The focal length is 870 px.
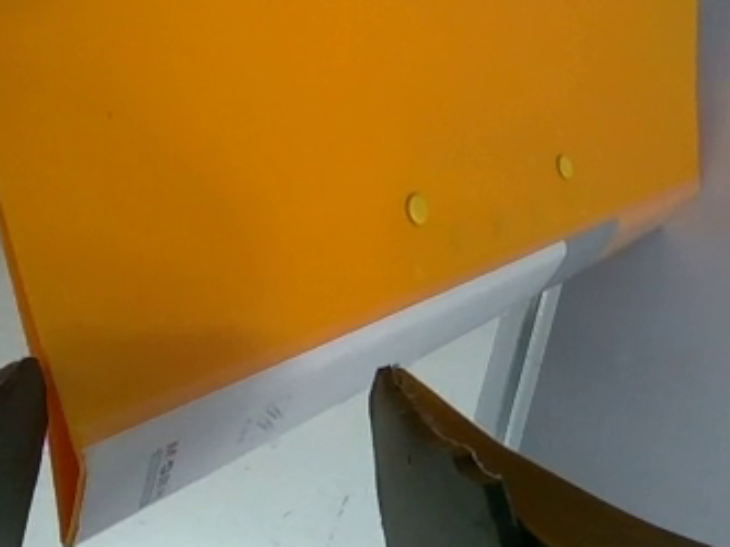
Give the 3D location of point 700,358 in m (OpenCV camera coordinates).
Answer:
(0.132, 0.034, 0.362)

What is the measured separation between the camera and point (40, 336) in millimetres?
143

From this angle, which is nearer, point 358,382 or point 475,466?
point 475,466

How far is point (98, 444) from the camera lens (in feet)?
0.512

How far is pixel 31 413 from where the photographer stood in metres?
0.129

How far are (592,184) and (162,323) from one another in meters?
0.194

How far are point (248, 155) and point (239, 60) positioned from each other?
2.0cm

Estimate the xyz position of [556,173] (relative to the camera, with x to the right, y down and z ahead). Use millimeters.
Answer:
(61, -32, 292)

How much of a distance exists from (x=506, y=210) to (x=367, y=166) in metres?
0.069

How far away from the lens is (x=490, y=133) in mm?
257

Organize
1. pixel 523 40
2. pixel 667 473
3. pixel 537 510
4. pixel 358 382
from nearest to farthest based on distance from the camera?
1. pixel 537 510
2. pixel 358 382
3. pixel 523 40
4. pixel 667 473

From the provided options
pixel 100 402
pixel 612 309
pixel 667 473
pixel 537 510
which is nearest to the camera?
pixel 537 510

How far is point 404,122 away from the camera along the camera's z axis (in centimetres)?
22.3

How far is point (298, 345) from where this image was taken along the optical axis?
19.8 centimetres

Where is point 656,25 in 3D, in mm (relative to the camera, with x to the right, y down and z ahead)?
(112, -97, 355)

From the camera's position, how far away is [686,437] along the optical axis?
36.0 centimetres

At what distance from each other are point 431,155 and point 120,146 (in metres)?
0.100

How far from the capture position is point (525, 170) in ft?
0.903

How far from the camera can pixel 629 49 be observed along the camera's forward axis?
0.335 m

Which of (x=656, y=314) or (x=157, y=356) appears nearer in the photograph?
(x=157, y=356)

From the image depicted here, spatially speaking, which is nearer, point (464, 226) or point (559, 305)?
point (464, 226)

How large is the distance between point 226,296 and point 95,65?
0.180 ft

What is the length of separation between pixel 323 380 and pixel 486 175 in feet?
0.262
